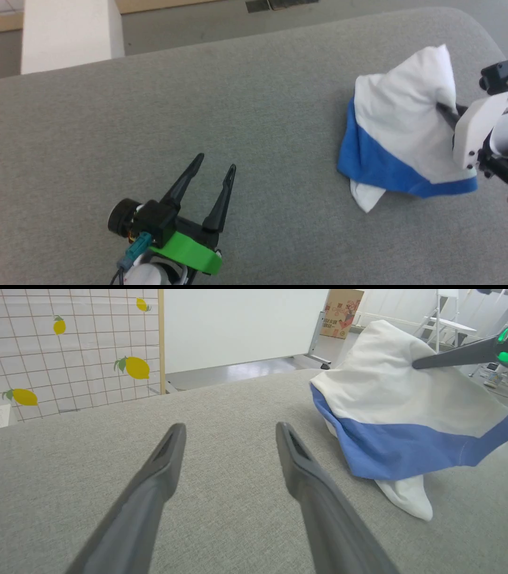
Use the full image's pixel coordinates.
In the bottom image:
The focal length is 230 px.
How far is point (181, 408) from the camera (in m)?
0.335
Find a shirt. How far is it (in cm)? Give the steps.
Location: (391, 389)
Opposite edges: (345, 355), (455, 467)
Size in the image = sqrt((455 - 345)^2 + (467 - 355)^2) = 157 px
Real size: about 17.6 cm
Distance from the camera = focal length * real size / size in the image = 230 * 17.6 / 157 = 25.8 cm
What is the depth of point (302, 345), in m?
1.548
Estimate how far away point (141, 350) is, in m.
0.789
